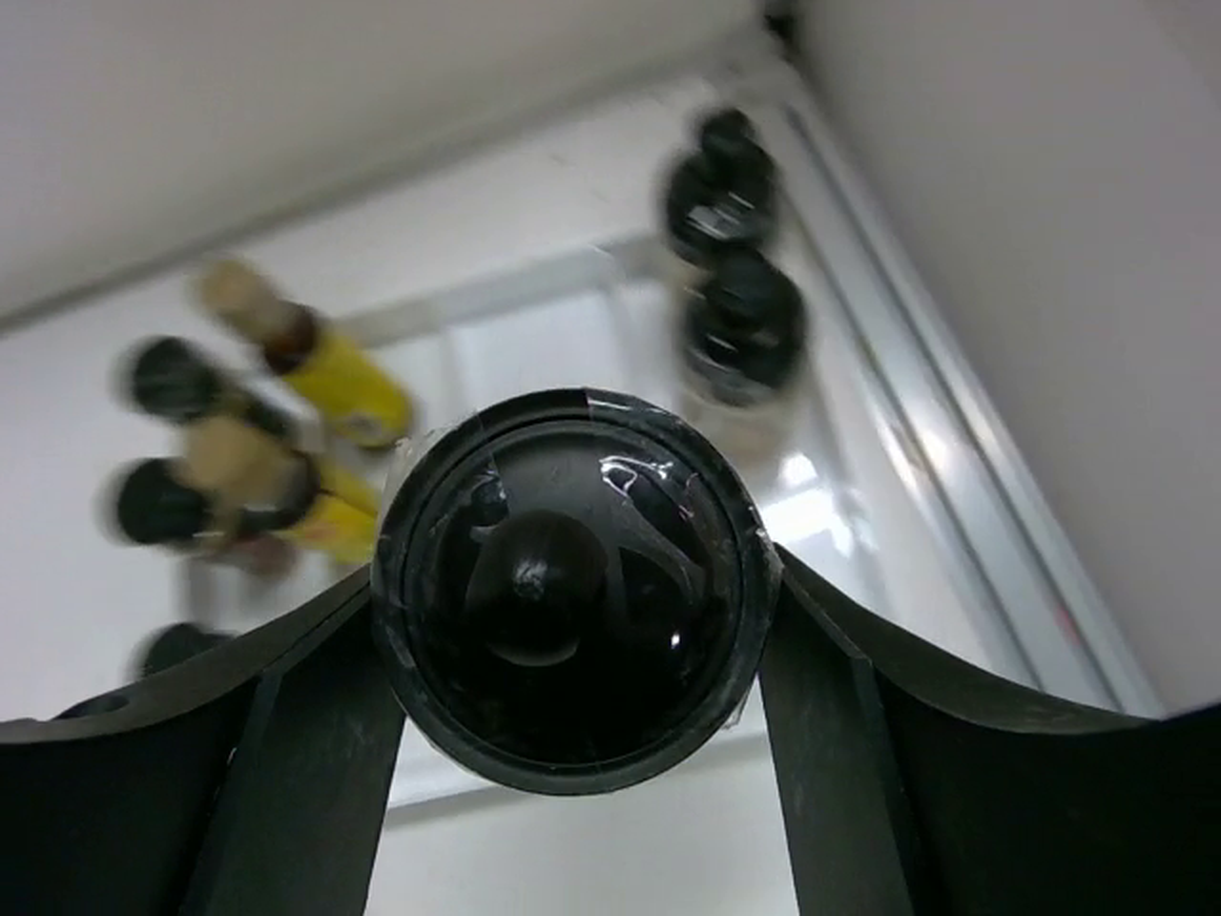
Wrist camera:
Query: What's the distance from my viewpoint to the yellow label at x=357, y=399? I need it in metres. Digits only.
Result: 0.377
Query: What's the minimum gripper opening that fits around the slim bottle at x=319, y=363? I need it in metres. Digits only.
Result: 0.034
